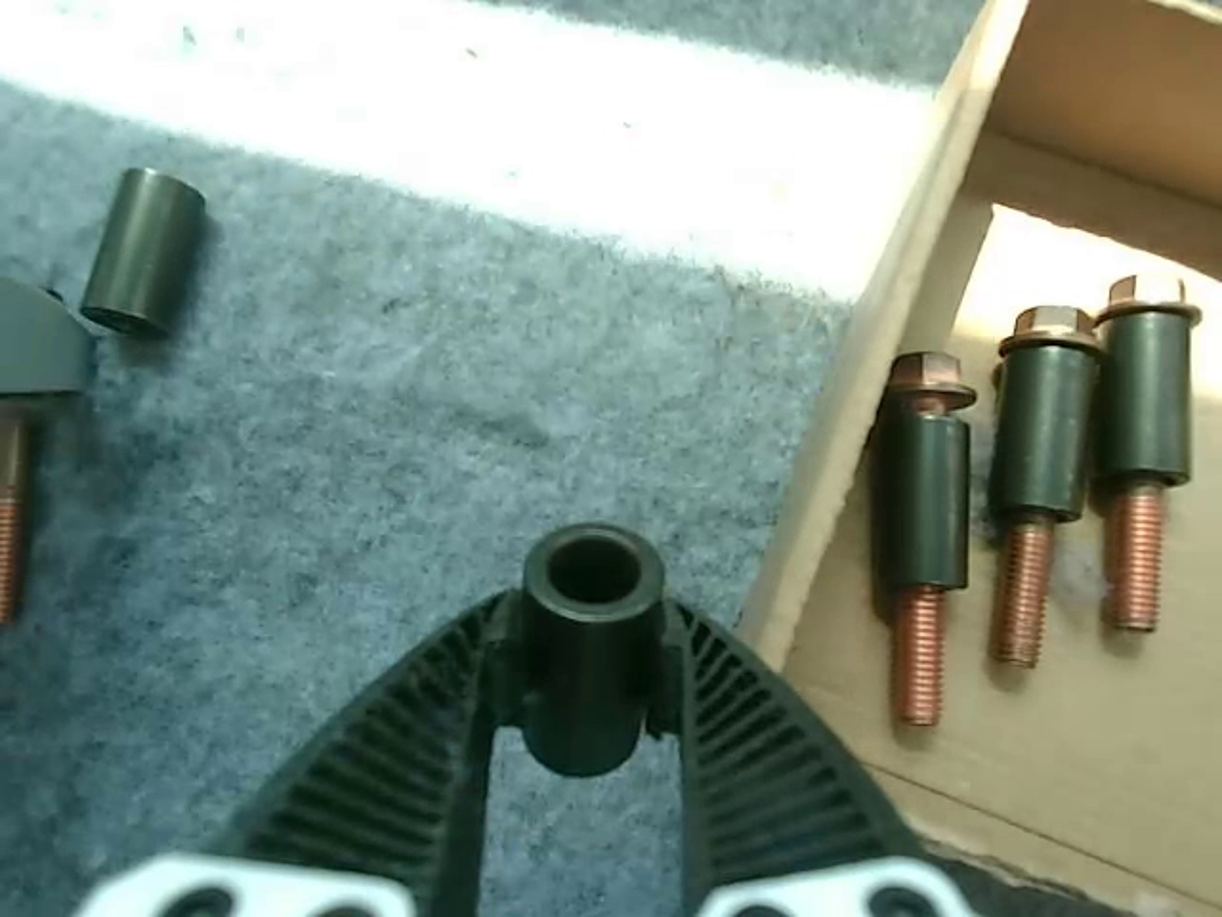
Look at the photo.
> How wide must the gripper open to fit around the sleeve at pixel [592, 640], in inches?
1.0 in
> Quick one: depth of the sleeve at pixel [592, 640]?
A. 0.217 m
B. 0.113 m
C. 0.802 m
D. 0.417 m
B
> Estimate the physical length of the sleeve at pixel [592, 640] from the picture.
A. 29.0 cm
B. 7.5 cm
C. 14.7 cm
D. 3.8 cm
D
